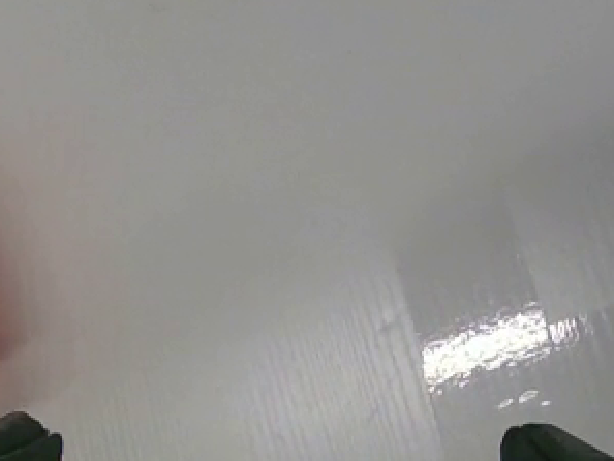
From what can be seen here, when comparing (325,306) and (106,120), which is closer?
(325,306)

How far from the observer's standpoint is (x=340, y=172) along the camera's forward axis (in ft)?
1.138

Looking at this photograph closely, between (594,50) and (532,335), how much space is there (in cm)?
11.1

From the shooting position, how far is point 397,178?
1.104ft

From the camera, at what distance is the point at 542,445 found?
0.123 m

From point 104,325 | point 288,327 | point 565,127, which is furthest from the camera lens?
point 104,325

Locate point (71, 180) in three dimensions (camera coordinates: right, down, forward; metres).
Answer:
(-0.116, -0.024, 0.404)

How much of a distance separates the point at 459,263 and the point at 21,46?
10.33 inches

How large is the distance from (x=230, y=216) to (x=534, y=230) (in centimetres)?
13.2

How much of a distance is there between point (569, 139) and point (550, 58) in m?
0.033

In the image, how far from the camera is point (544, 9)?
32.8 cm

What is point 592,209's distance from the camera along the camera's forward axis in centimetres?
30.5

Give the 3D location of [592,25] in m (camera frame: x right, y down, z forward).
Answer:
(0.109, -0.077, 0.319)

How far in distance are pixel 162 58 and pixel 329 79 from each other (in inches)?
3.50

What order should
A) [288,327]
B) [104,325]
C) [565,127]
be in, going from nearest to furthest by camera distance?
1. [565,127]
2. [288,327]
3. [104,325]

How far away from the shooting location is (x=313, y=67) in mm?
361

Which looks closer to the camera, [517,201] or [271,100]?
[517,201]

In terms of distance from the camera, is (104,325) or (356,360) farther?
(104,325)

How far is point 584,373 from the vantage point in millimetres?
294

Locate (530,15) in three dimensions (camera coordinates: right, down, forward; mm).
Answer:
(88, -83, 329)

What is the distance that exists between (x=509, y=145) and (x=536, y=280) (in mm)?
54

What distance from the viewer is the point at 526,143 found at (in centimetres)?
31.9

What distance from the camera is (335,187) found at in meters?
0.346
